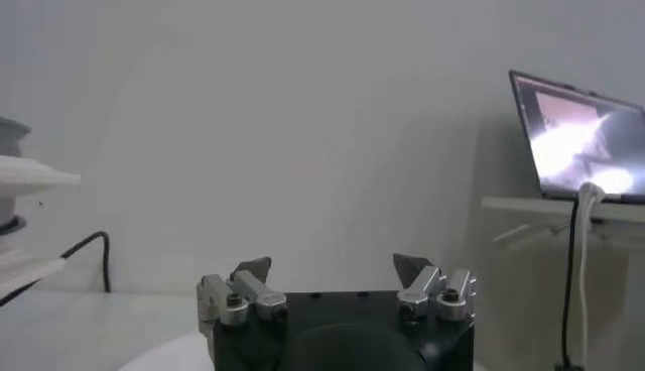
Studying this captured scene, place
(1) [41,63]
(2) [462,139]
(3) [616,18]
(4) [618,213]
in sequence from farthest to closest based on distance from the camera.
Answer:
(3) [616,18]
(2) [462,139]
(1) [41,63]
(4) [618,213]

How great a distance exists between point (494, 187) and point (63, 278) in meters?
0.79

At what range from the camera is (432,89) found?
2.088 ft

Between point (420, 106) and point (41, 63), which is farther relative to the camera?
point (420, 106)

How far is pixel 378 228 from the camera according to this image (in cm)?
62.1

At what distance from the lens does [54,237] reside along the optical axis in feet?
1.64

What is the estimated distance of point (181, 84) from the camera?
0.53 metres

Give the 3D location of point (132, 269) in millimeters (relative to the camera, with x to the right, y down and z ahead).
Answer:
(-308, 125, 528)

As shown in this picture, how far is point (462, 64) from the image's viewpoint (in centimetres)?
65.1

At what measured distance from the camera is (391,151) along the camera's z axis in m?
0.62

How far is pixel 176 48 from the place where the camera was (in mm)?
524

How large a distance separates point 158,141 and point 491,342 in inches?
29.57

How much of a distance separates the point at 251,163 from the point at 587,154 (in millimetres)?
604

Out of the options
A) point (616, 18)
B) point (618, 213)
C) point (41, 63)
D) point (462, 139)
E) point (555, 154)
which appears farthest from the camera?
point (616, 18)

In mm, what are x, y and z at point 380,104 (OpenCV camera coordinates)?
(103, -160, 611)

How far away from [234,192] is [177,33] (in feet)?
0.87

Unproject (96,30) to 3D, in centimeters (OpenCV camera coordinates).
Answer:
(-34.6, -24.3, 49.8)

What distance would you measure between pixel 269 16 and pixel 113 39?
0.24 meters

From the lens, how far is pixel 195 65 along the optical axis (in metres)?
0.53

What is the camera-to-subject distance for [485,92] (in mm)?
667

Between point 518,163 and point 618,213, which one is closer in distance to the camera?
point 618,213

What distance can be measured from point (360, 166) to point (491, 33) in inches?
15.33

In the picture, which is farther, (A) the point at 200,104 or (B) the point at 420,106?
(B) the point at 420,106
